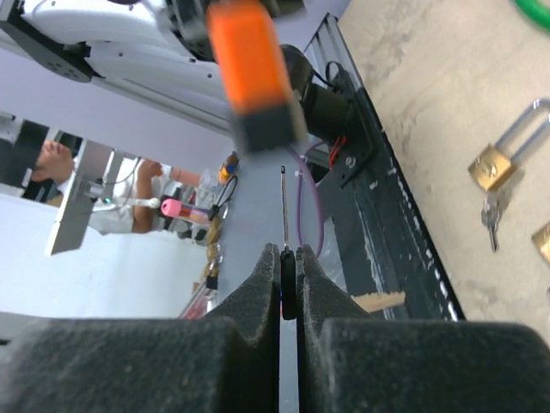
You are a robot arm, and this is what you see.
Input: Depth of the spot at x=364, y=208 from the viewer? Tell me briefly.
Output: 42.0 cm, roughly.
Input: How distant is the spot at x=131, y=305 from the spot at x=364, y=208? Tell me briefly.
Output: Around 260.4 cm.
Input: what is distance between the spot at x=9, y=272 and the spot at x=320, y=228
Tell me briefly.
Output: It's about 262.8 cm.
Input: Of the spot at x=363, y=281 and the spot at x=71, y=300, which is a longer way from the camera? Tell me briefly.
Output: The spot at x=71, y=300 is further away.
Input: i need the depth for the spot at x=334, y=274
Tell me briefly.
Output: The depth is 42.9 cm.
Input: In terms of distance to the camera, which is greater: the spot at x=320, y=228 or the spot at x=131, y=305? Tell me briefly.
Output: The farther one is the spot at x=131, y=305.
Input: Estimate the real-world distance between the spot at x=363, y=281 and the spot at x=71, y=300. Tell me briefly.
Output: 260.6 cm
Input: does the spot at x=9, y=272 exceed 200 cm in distance from the camera
(Y/N)
Output: Y
